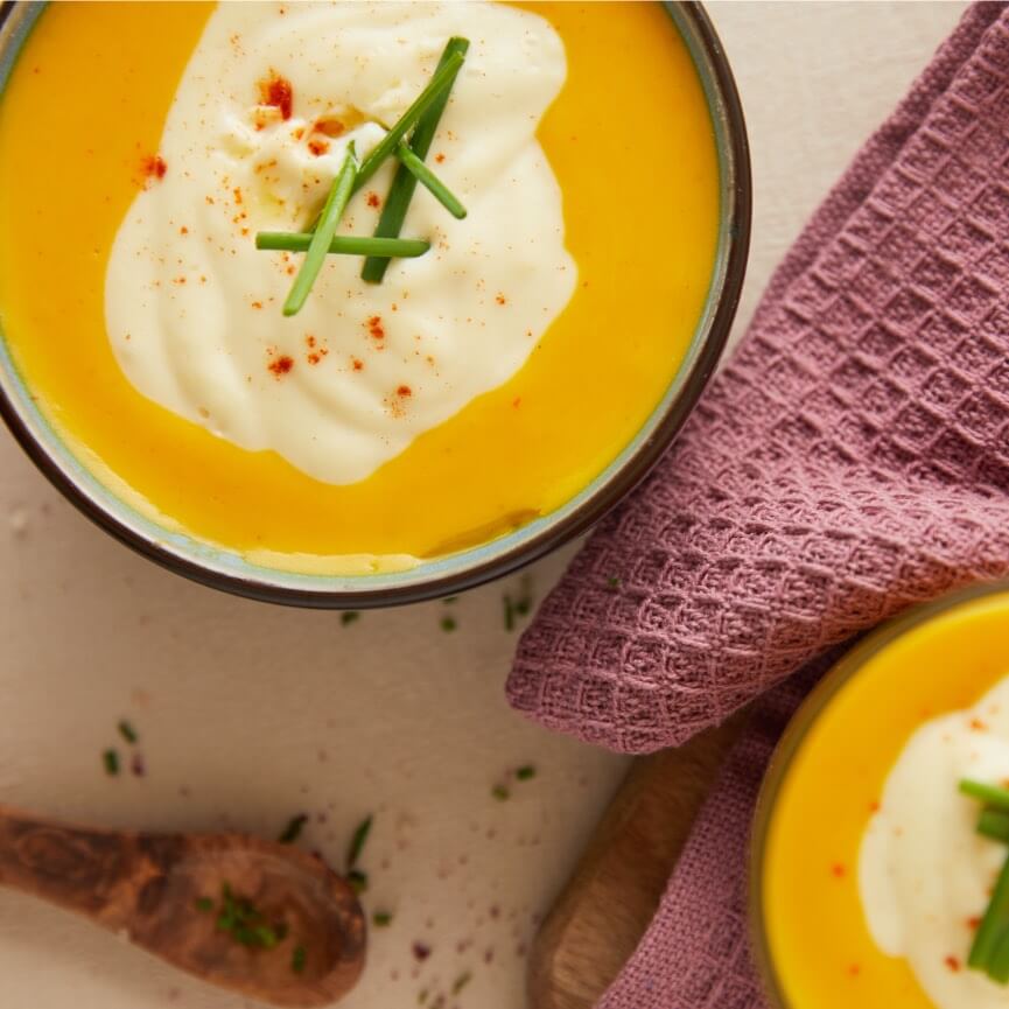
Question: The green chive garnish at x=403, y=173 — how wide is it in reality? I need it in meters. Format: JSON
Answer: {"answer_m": 0.004}

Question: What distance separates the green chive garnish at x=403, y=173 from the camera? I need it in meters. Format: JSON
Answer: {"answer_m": 0.325}

